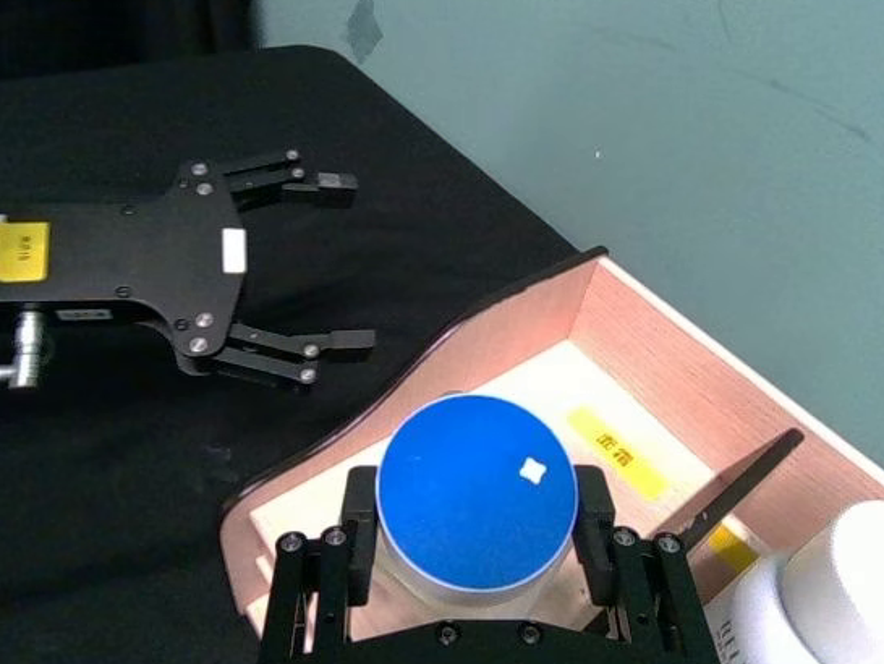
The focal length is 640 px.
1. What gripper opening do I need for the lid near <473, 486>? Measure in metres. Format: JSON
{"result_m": 0.046}
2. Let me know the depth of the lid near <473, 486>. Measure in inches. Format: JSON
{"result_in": 5.8}
